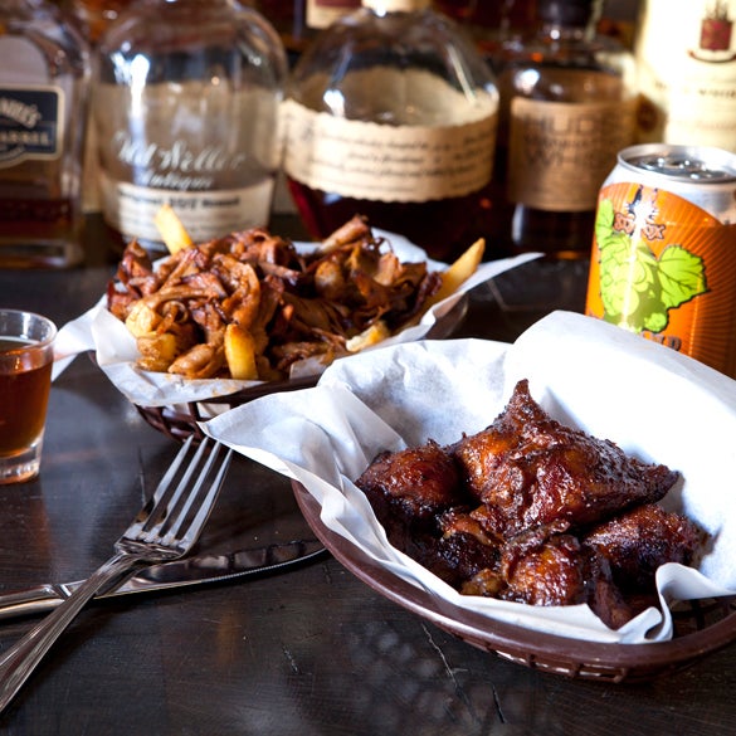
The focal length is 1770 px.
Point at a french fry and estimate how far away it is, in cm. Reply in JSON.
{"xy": [458, 272], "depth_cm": 98.4}
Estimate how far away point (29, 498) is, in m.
0.865
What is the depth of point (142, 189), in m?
1.150
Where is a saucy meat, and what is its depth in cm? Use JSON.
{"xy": [532, 513], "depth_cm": 75.6}
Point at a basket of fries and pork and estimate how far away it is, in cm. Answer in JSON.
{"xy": [268, 306], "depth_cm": 91.5}
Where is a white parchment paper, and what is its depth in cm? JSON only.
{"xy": [181, 388], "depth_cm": 86.7}
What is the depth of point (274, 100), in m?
1.178
